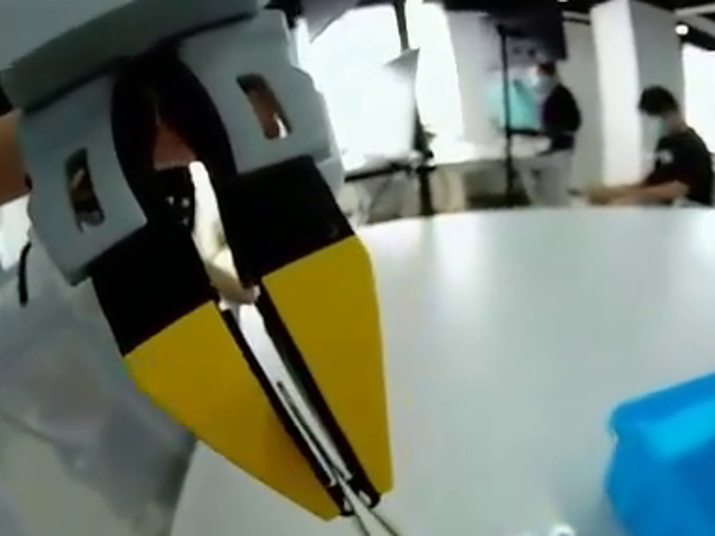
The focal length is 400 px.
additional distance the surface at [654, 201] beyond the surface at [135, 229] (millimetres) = 1340
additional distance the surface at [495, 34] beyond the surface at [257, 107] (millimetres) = 1455
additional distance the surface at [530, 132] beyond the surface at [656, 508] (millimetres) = 1514
